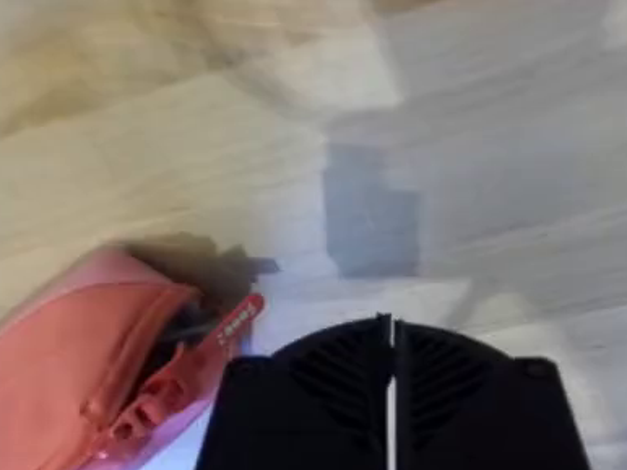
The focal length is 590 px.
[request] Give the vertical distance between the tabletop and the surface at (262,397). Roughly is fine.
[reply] About 126 millimeters
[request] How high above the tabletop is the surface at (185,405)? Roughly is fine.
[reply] About 70 millimeters
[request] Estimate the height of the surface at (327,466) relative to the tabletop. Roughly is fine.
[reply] About 143 millimeters
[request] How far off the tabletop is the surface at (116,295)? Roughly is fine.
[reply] About 42 millimeters
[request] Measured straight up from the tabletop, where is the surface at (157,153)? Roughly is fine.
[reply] About 0 millimeters
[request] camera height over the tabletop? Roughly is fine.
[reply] About 204 millimeters
